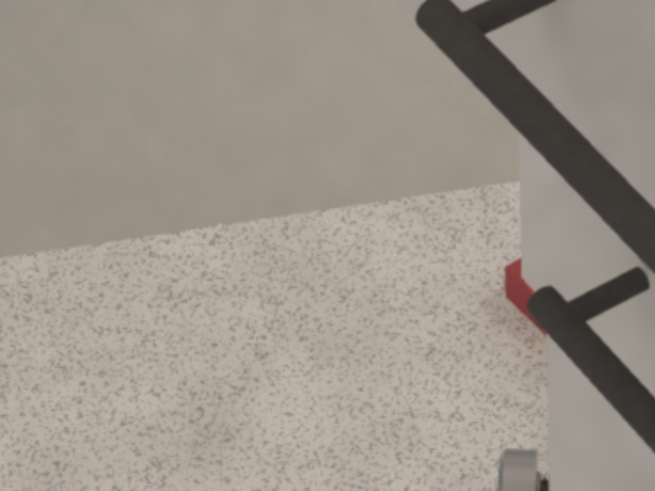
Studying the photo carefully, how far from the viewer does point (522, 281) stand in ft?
4.184

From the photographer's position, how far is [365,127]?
262.2cm

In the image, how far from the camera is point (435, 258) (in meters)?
1.318

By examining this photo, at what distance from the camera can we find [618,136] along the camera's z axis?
0.738 meters

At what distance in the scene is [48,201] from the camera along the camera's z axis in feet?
8.478

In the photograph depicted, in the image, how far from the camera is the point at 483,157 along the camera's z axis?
8.479 feet

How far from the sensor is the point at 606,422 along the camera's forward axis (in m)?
0.947

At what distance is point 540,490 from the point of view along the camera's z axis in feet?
3.896

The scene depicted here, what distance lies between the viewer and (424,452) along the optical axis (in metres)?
1.240
